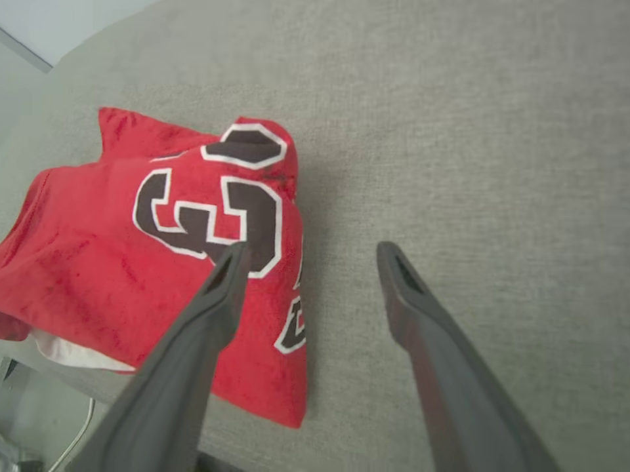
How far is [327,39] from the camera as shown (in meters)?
0.222

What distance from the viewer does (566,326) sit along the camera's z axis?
12.3 cm

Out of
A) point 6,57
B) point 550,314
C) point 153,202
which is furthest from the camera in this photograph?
point 6,57

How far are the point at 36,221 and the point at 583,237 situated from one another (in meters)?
0.316

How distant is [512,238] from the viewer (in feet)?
0.450

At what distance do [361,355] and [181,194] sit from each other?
112 millimetres

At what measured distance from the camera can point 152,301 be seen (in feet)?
0.584

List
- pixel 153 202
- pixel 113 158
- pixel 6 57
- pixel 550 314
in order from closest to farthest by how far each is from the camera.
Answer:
pixel 550 314, pixel 153 202, pixel 113 158, pixel 6 57

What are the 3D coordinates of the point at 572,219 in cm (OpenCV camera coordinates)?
(10.6, -0.7, 13.0)

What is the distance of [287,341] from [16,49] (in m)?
1.233

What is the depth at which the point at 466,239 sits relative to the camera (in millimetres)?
144

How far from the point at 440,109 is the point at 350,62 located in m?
0.073

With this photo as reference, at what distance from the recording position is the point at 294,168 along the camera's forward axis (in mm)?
147

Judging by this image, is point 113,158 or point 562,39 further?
point 113,158

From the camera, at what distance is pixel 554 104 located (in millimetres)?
144

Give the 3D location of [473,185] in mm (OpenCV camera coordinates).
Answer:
(74, -24, 148)

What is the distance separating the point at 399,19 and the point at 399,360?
0.666 feet

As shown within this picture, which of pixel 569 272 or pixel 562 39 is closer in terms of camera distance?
pixel 569 272

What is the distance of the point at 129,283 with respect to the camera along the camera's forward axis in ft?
0.603

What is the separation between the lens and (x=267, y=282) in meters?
0.142

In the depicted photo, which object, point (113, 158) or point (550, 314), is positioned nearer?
point (550, 314)

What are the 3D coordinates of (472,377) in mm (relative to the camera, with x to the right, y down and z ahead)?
(31, 28, 62)

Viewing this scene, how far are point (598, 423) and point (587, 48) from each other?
0.537 ft
